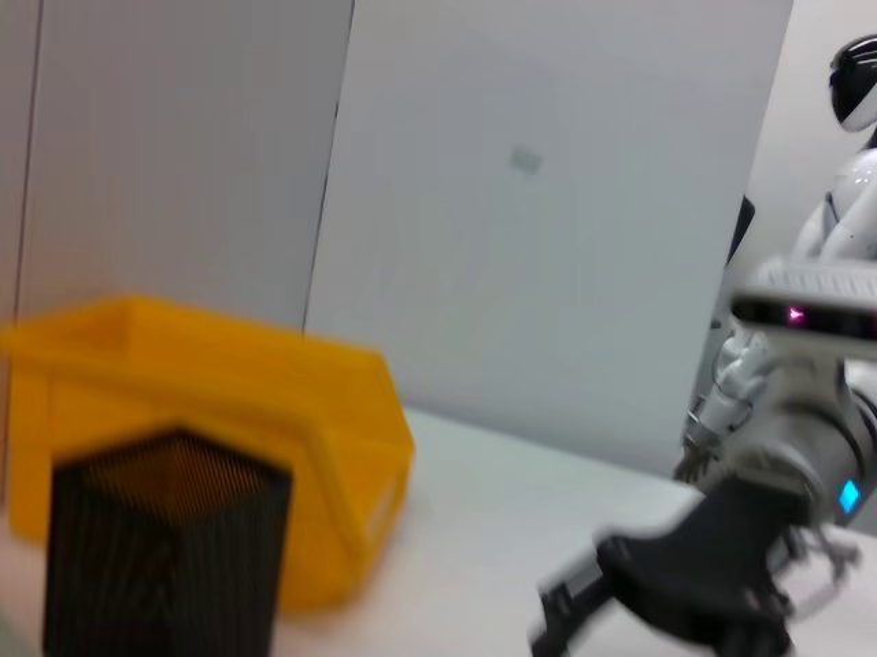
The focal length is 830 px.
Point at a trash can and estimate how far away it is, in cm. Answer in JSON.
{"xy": [221, 397], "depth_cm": 42.9}
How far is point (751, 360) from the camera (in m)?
1.823
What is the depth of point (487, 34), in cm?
79.3
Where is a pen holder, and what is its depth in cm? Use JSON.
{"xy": [166, 549], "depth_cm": 31.5}
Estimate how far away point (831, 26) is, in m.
2.306
